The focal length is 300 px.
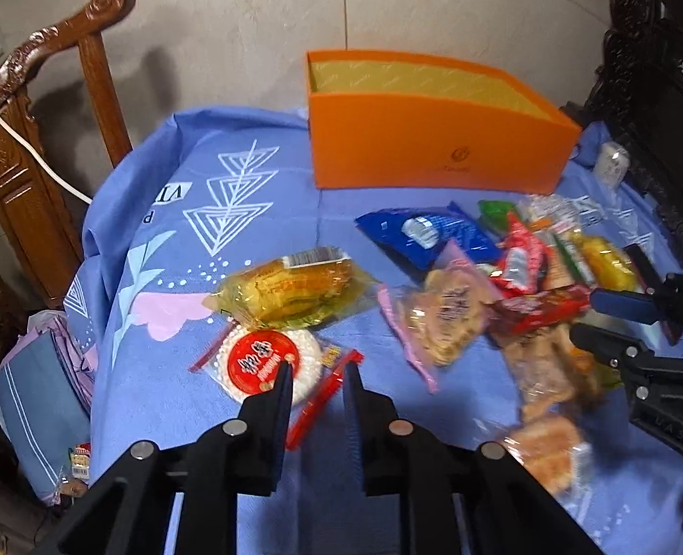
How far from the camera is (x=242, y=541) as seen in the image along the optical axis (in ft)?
0.429

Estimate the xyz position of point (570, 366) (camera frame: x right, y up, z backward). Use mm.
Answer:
(181, -64, -180)

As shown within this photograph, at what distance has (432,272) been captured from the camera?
238 mm

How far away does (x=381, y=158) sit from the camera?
0.988 feet

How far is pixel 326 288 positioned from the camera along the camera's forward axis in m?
0.210

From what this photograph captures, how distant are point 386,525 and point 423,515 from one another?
14.7 cm

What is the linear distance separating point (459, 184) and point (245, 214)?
0.820 ft

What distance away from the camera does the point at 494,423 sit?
0.596ft

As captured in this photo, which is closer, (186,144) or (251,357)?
(251,357)

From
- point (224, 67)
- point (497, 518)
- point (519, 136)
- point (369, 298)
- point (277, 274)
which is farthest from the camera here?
point (224, 67)

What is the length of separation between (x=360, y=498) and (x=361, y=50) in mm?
526

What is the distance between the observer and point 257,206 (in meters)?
0.318

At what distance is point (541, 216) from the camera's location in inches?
11.10

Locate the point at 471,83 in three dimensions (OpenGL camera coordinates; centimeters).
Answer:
(22.7, 33.1, -40.7)

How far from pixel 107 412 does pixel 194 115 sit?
1.345 ft

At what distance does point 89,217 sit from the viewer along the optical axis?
10.97 inches

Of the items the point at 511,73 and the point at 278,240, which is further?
the point at 511,73

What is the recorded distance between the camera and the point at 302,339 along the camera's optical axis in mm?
206

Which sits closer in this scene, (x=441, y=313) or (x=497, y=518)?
(x=497, y=518)

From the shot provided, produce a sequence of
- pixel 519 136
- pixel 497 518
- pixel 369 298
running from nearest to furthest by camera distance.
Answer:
pixel 497 518 → pixel 369 298 → pixel 519 136

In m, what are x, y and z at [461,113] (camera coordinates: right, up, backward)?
(0.122, 0.164, -0.255)

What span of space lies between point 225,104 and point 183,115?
0.081 metres

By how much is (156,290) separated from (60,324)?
1.289ft
